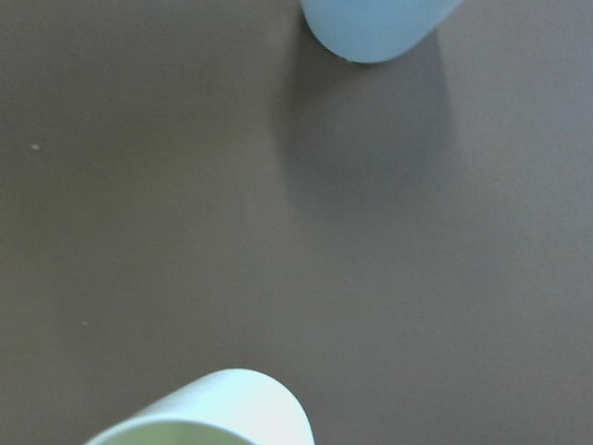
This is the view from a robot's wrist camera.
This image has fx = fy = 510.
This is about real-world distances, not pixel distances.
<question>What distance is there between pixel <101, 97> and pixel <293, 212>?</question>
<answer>10.1 cm.</answer>
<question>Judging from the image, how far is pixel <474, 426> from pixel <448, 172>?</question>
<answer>10.9 cm.</answer>
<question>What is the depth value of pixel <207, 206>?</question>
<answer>22.6 cm.</answer>
